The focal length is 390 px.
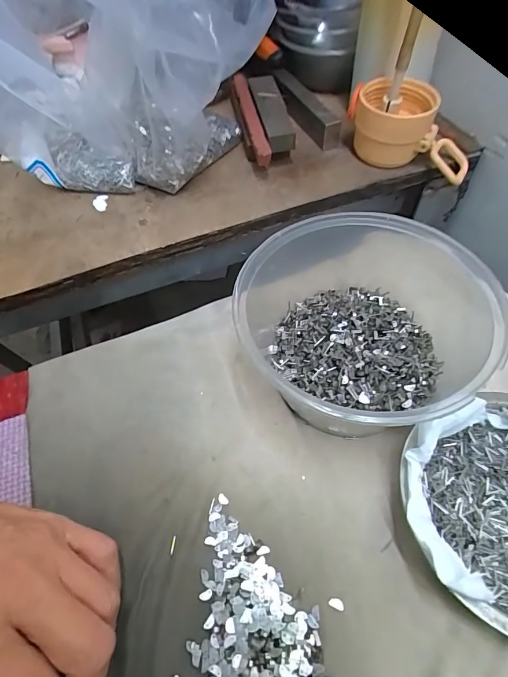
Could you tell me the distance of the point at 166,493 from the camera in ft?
0.749

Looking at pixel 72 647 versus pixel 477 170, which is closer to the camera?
pixel 72 647

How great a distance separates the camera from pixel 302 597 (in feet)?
0.642

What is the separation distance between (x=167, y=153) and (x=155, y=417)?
22.1cm

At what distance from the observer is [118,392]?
0.869 ft

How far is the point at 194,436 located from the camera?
0.245m

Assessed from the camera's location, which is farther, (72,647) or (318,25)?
(318,25)

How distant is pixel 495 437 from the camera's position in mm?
234

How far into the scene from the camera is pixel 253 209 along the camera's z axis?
12.64 inches

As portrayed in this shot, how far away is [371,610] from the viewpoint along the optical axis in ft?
0.629

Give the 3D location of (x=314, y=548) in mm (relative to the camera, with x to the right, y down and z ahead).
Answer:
(32, 112, 208)

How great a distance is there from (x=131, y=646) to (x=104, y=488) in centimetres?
7.8

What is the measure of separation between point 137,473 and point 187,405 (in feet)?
0.167

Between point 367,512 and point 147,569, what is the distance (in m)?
0.123

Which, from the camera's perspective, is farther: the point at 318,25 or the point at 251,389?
the point at 318,25

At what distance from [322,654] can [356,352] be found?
0.156m

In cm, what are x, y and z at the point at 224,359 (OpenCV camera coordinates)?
(-2.1, 1.4, 27.4)

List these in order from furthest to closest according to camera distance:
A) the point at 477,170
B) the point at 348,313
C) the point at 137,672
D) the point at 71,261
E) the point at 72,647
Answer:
the point at 477,170 > the point at 71,261 > the point at 348,313 > the point at 137,672 > the point at 72,647

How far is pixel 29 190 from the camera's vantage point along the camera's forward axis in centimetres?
36.1

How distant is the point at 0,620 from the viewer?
0.471 ft

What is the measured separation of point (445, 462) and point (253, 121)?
0.303 metres

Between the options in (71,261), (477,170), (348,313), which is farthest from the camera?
(477,170)

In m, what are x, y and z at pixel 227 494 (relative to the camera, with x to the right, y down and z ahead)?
(-0.015, 0.090, 0.227)
